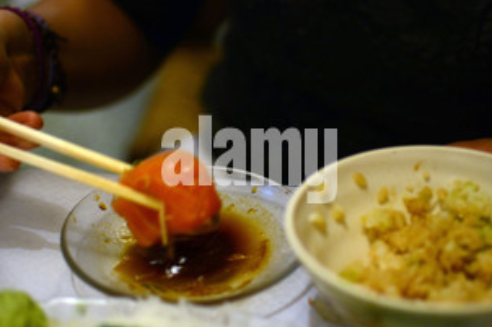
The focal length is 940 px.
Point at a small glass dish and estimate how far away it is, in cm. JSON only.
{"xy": [113, 239], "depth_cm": 42.1}
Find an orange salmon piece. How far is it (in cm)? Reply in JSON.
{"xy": [175, 196], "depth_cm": 39.6}
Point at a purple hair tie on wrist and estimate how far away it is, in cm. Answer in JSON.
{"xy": [44, 61], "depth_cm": 52.9}
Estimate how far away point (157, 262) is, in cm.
41.0
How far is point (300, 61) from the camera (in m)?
0.527
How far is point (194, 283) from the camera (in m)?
0.401
